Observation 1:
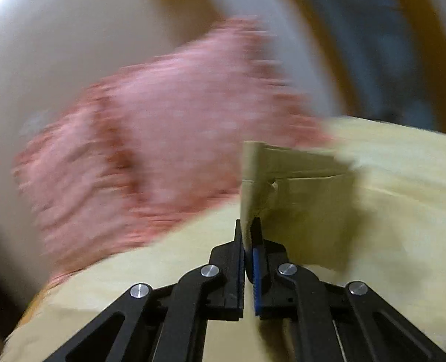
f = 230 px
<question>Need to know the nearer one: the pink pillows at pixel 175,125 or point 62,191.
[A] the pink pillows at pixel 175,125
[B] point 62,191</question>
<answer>[A]</answer>
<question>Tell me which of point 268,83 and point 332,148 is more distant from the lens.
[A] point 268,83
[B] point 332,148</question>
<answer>[A]</answer>
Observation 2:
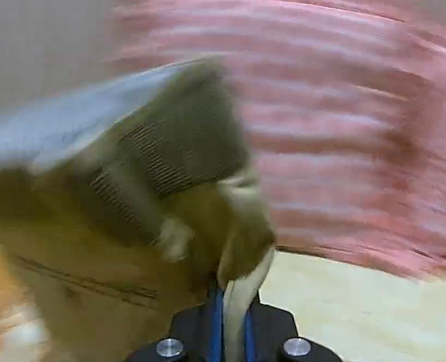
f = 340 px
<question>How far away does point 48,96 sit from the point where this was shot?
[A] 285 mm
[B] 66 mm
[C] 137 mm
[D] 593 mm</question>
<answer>[D]</answer>
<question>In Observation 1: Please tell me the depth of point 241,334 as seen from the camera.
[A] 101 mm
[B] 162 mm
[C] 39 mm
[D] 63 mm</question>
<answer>[B]</answer>
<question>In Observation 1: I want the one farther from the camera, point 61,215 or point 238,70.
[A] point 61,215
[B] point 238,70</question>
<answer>[A]</answer>
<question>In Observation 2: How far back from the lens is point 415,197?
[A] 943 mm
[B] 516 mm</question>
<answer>[B]</answer>
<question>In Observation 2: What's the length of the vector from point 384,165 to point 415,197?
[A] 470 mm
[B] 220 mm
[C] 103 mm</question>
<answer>[C]</answer>
